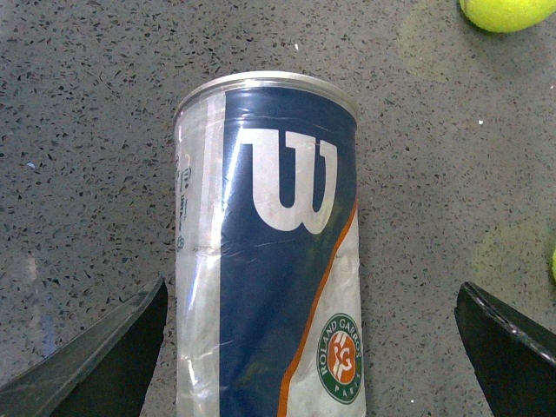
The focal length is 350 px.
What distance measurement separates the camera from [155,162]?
0.164 metres

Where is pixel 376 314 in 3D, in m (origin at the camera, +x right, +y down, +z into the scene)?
(0.053, 0.055, 0.186)

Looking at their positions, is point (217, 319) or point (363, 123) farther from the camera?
point (363, 123)

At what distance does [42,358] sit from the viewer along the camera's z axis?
0.452 feet

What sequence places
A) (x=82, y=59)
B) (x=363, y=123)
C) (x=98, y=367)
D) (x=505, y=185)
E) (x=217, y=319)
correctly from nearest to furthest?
(x=98, y=367)
(x=217, y=319)
(x=82, y=59)
(x=363, y=123)
(x=505, y=185)

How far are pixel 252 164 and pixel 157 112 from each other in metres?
0.088

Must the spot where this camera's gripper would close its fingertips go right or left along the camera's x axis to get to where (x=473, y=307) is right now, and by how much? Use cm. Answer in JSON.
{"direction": "right", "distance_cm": 4.4}

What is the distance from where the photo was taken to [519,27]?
22.6 centimetres

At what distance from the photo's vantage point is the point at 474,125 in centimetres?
23.4

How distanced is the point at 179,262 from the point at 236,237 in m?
0.021

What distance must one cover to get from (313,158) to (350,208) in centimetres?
2.7

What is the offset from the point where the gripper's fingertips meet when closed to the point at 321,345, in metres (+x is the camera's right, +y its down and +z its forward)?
(0.006, 0.021, 0.013)

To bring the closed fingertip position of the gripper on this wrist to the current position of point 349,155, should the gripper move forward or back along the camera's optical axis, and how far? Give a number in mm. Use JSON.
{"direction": "forward", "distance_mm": 25}

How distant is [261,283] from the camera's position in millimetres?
100

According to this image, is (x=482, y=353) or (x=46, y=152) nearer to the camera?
(x=482, y=353)

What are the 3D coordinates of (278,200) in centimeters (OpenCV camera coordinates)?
(0.0, -0.4, 10.6)

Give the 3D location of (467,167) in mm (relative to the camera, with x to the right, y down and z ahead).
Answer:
(124, -30, 225)

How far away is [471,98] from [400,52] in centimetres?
6.1

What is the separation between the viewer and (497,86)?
248 mm

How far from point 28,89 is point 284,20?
0.137m

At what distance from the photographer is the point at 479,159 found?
22.9 centimetres

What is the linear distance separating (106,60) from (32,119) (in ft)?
0.143

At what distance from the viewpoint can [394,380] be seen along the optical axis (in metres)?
0.181

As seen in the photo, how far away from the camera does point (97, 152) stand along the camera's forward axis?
6.22 inches

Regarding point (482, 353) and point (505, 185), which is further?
point (505, 185)

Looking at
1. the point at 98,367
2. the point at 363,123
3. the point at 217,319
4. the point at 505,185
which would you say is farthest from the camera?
the point at 505,185

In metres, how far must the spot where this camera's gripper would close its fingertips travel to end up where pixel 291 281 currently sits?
0.006
